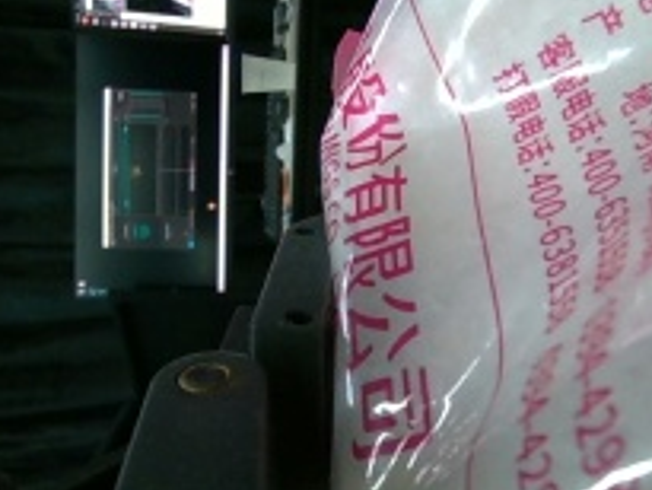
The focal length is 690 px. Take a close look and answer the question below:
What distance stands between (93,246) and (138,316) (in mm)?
213

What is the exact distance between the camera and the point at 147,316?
183.9 centimetres

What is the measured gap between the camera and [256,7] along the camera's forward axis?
1.79m

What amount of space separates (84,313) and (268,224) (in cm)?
81.4

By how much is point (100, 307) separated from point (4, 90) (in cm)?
68.2

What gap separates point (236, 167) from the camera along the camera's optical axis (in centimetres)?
174.0

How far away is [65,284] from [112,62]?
75.6 centimetres

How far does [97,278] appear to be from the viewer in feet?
5.84

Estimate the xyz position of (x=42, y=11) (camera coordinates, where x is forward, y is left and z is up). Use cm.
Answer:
(209.7, 80.4, 66.9)

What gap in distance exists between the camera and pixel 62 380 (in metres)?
2.18

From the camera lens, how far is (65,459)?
2.20 meters

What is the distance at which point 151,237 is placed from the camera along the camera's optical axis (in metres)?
1.76

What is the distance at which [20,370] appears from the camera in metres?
2.18

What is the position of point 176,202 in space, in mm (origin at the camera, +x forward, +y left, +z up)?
(1746, 360, 103)

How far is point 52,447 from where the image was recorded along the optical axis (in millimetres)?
2197

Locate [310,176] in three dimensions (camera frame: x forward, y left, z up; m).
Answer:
(1.305, 0.026, 0.126)
